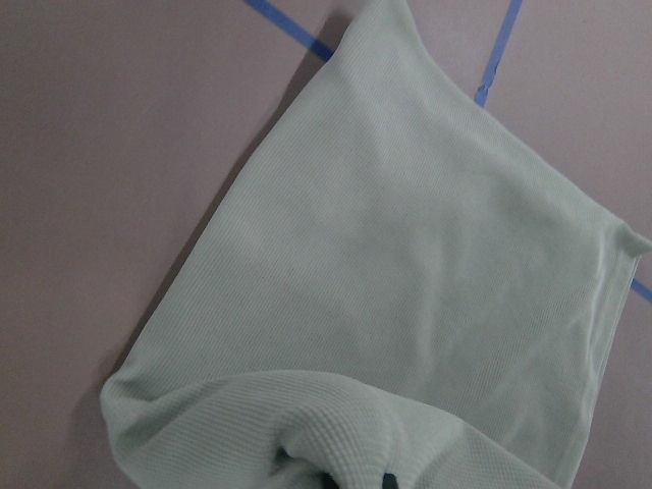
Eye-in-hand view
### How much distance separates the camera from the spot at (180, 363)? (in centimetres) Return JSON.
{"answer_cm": 25.6}

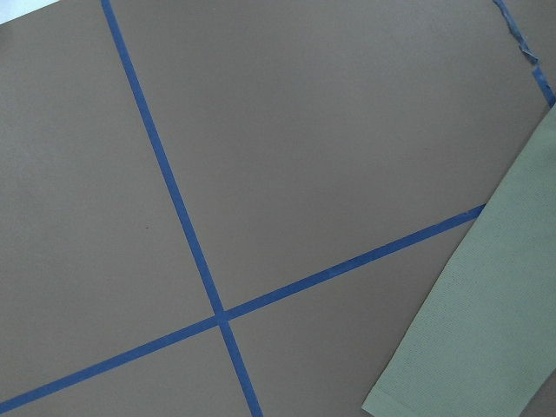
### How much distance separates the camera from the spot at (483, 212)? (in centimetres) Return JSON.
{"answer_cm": 40.5}

